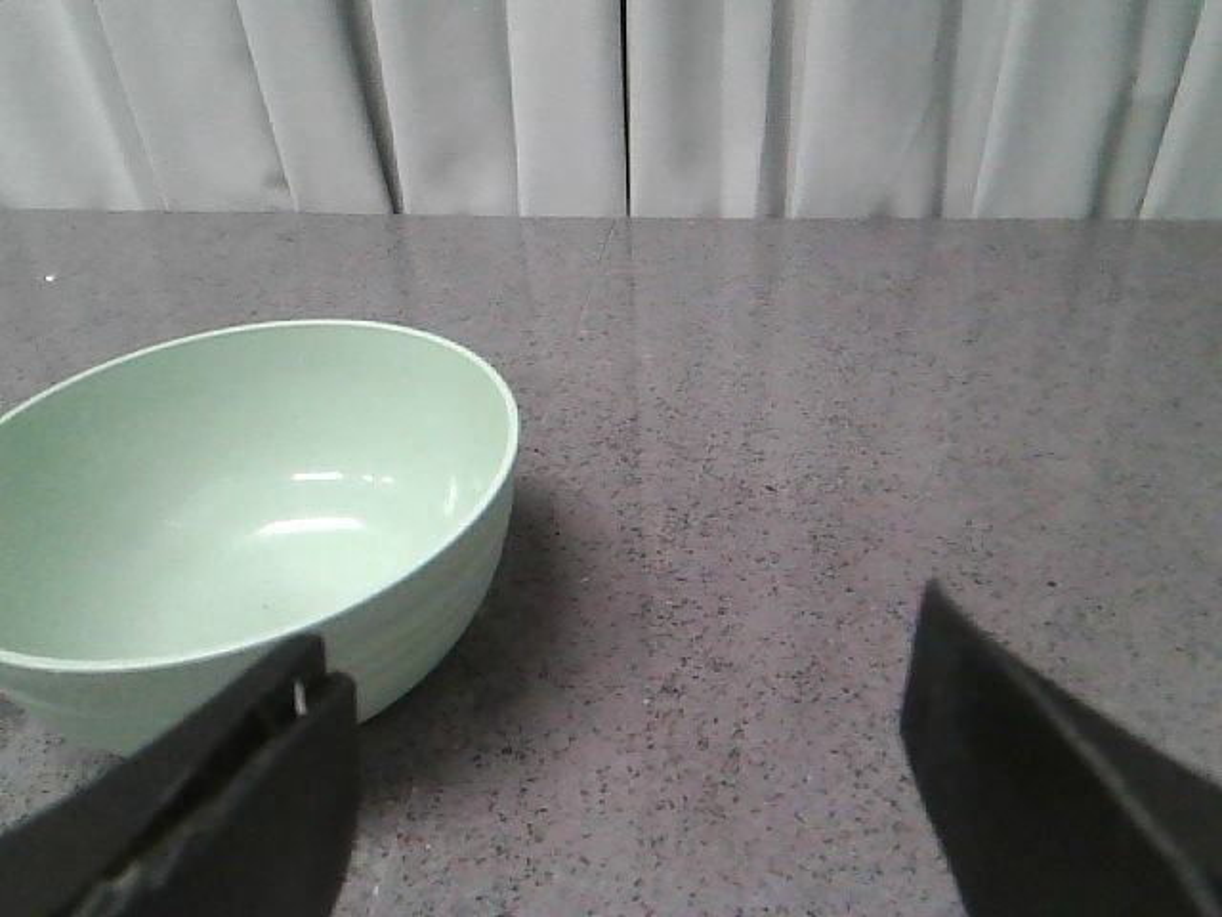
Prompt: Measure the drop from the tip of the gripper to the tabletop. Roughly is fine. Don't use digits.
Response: nineteen centimetres

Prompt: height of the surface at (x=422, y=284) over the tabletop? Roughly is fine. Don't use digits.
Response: zero centimetres

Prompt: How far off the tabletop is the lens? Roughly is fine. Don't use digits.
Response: twenty-eight centimetres

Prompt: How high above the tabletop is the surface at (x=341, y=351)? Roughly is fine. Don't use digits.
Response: nine centimetres

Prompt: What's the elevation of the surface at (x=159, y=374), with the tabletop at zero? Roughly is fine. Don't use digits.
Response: nine centimetres

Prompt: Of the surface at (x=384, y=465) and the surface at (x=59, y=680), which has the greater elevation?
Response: the surface at (x=59, y=680)

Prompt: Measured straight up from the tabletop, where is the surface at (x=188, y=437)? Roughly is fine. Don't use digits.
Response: six centimetres

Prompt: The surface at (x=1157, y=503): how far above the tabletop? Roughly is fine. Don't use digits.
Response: zero centimetres

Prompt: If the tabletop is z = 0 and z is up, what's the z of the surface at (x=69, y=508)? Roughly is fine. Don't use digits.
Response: six centimetres

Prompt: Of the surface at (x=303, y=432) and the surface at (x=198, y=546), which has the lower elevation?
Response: the surface at (x=198, y=546)

